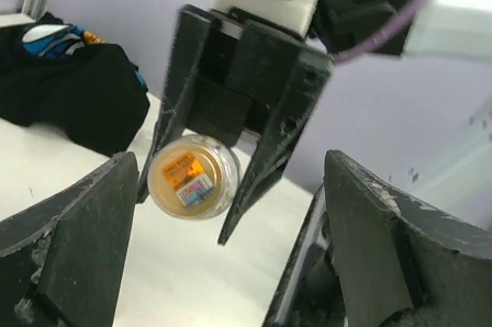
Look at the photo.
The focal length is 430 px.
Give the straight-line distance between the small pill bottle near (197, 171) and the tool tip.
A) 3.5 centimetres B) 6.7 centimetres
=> B
